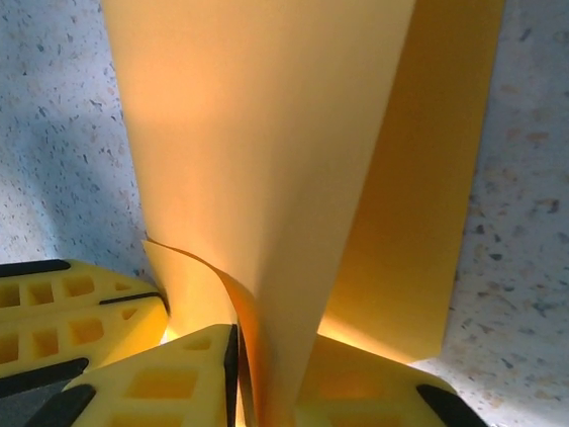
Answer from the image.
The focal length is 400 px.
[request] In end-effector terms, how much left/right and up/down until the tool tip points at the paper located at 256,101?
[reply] 0.1 cm right and 5.2 cm up
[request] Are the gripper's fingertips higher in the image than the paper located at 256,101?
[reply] no
